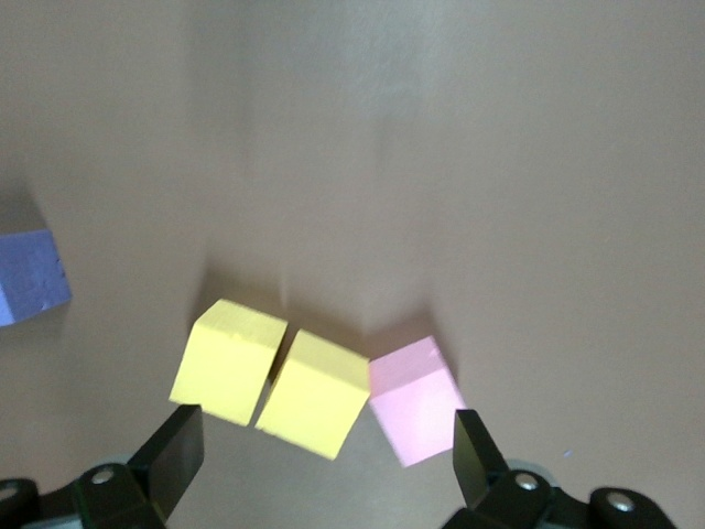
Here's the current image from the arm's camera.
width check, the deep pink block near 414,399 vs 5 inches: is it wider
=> No
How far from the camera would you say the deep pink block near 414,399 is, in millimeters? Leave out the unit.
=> 303
